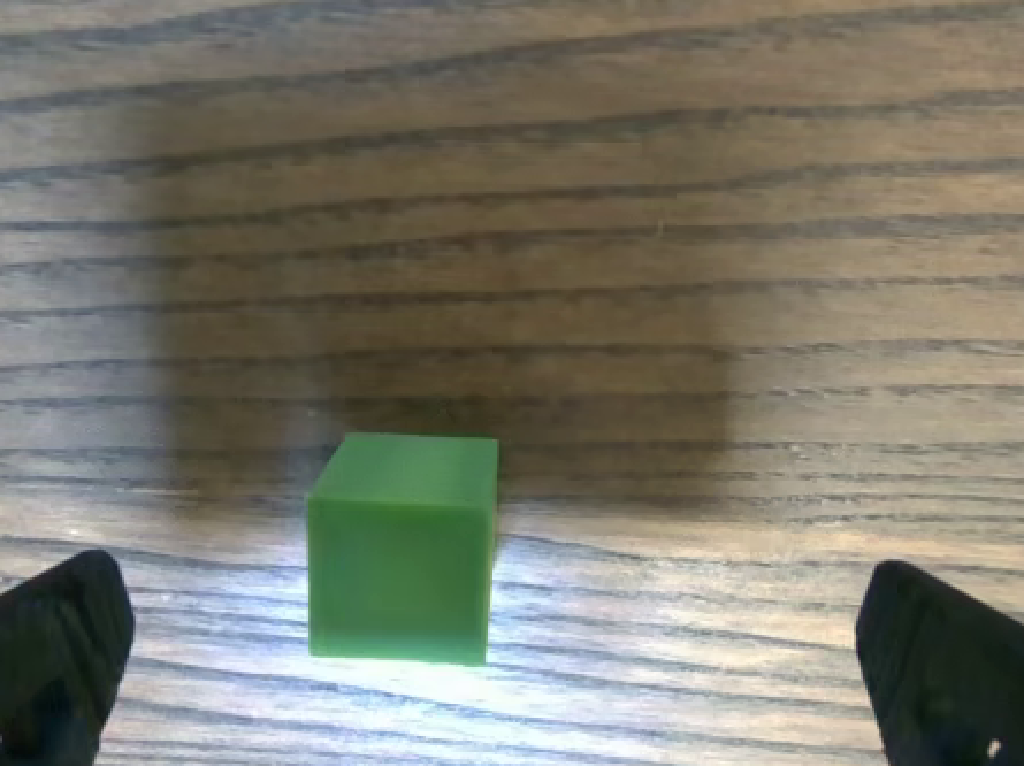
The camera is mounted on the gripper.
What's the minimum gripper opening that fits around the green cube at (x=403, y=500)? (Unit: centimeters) 2.6 centimetres.
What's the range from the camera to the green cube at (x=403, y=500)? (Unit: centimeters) 10.5 centimetres.
